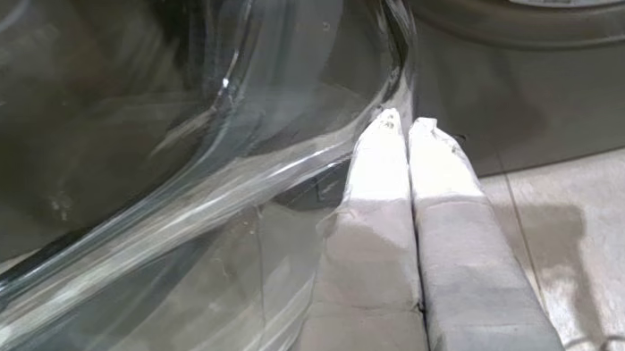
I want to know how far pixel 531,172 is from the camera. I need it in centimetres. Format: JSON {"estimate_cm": 80.9}
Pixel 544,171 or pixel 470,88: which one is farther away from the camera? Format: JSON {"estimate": "pixel 544,171"}
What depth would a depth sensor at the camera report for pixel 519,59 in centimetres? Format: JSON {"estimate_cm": 55.1}
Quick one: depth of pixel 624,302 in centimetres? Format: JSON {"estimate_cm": 72.6}
